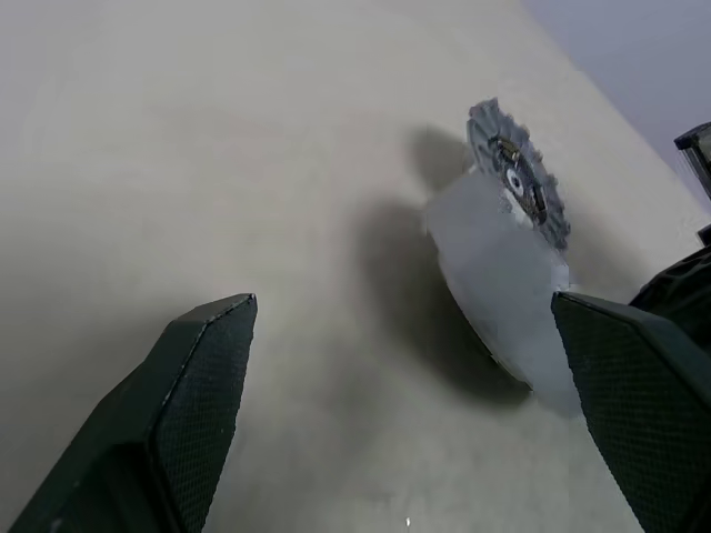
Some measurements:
<question>For the spot at pixel (x=102, y=303) and the spot at pixel (x=153, y=371), which is farther from the camera?</question>
<answer>spot at pixel (x=102, y=303)</answer>
<question>i need the depth for the spot at pixel (x=513, y=493)
In inches, please. Digits only.</question>
<answer>5.8</answer>
<question>Please estimate how far the spot at pixel (x=102, y=303) lies from the spot at pixel (x=153, y=371). In inches, please. Digits only.</question>
<answer>2.3</answer>
<question>From this vantage point, how far off is the spot at pixel (x=2, y=354)? In inches, please. Digits only.</question>
<answer>3.7</answer>
<question>For this photo, is the spot at pixel (x=444, y=426) or the spot at pixel (x=29, y=288) closer to the camera?</question>
<answer>spot at pixel (x=29, y=288)</answer>
<question>Estimate the camera's range to the spot at pixel (x=499, y=428). In inches, please. Digits only.</question>
<answer>6.3</answer>
